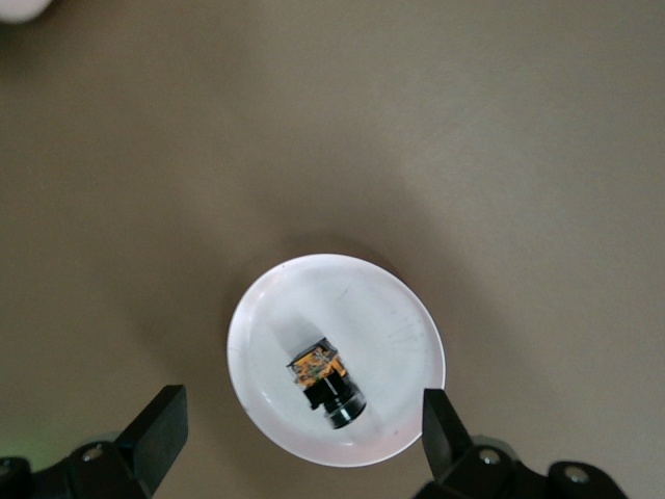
Let me know whether the switch seen at [325, 381] exceeds 9 cm in width.
Nope
Longest side of the switch seen at [325, 381] — how long, in cm?
6.8
Please report the distance between the lens and the plate seen at [386, 312]. Measure in cm.
33.4
Please tell me the depth of the switch seen at [325, 381] as seen from the camera. Measure in cm.
32.3
Estimate the true distance between the switch seen at [325, 381] and the plate seen at [386, 312]. Measure in cm.
7.4
